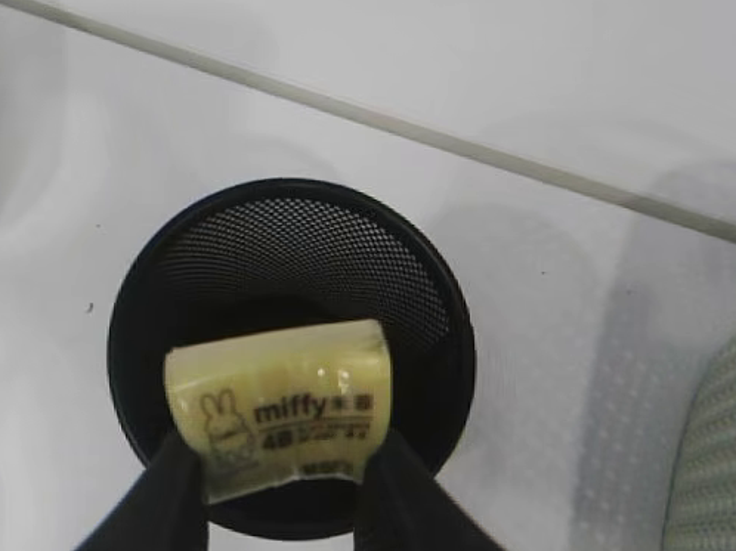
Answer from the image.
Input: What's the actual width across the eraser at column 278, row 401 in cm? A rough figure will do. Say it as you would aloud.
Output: three centimetres
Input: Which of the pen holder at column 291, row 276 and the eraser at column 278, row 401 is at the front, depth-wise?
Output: the eraser
